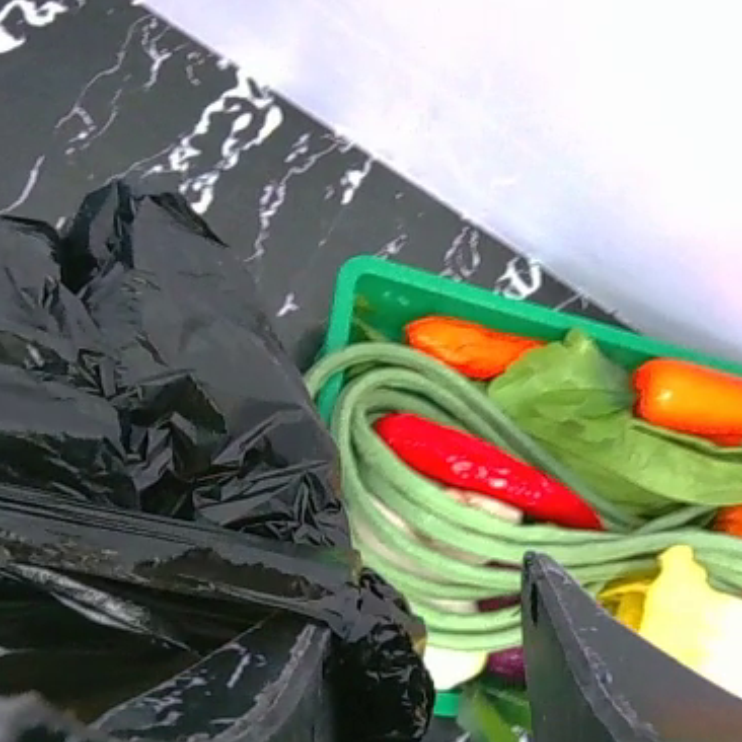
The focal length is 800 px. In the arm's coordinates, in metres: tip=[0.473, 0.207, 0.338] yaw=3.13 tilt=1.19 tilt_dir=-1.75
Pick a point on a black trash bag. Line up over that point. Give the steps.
Black trash bag: at (69, 453)
Spot straight below the gripper: (236, 661)
Gap right in the image: about -0.066 m
Gap up in the image: about 0.015 m
Image right, in the arm's axes = (cos(yaw), sin(yaw)) = (cos(3.13), sin(3.13)) = (-1.000, 0.012)
Image up, in the arm's axes = (-sin(yaw), cos(yaw)) = (-0.012, -1.000)
Move = gap right * image right + gap up * image up = -0.066 * (-1.000, 0.012) + 0.015 * (-0.012, -1.000) = (0.066, -0.016) m
New position = tip + move = (0.473, 0.207) + (0.066, -0.016) = (0.539, 0.191) m
Length of the move = sqrt(0.066^2 + (-0.016)^2) = 0.068 m
Lined up to begin with (within 0.02 m)? 0.068 >= 0.02, so no
